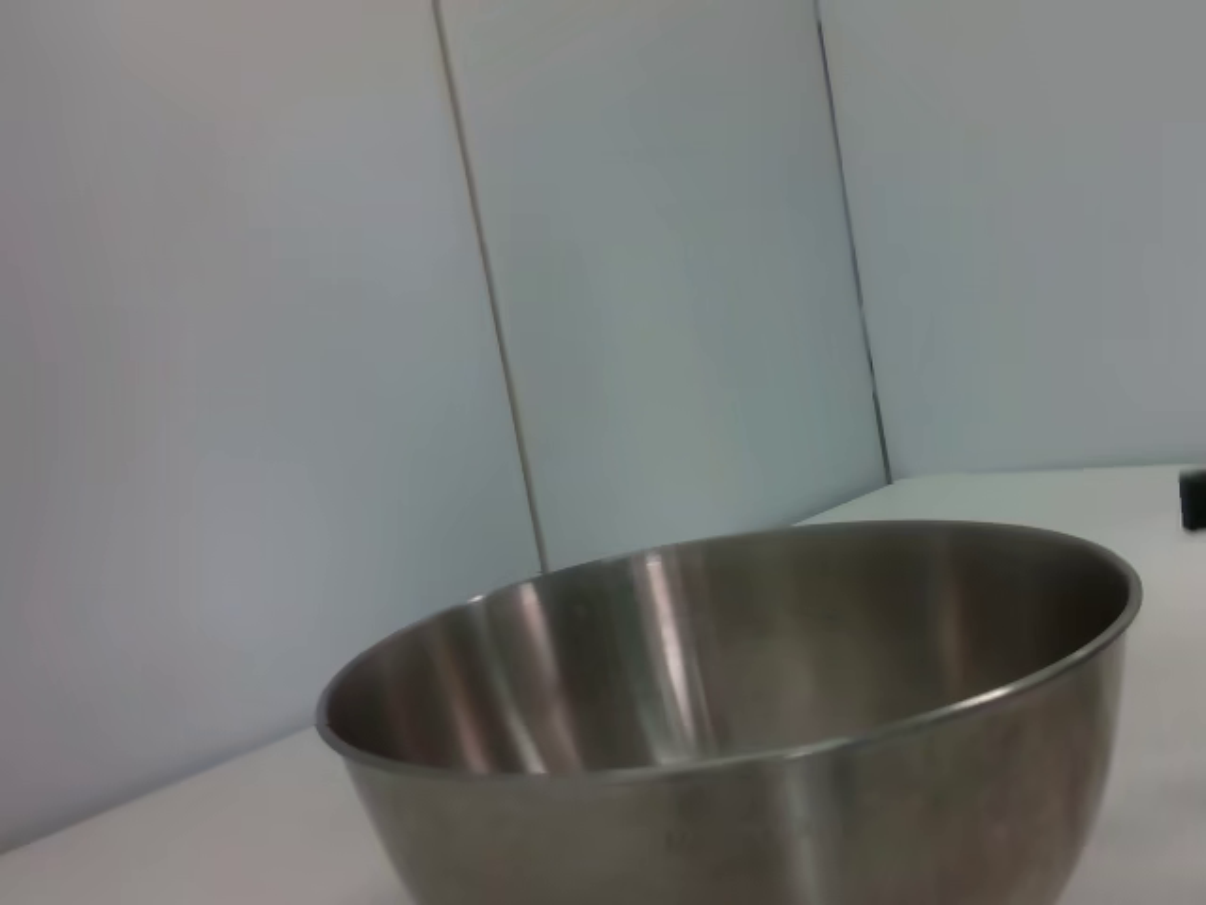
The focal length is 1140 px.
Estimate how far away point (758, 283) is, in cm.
81.2
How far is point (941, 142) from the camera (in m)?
0.81
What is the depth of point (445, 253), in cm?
64.0
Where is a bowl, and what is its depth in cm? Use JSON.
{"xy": [835, 715], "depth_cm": 36.3}
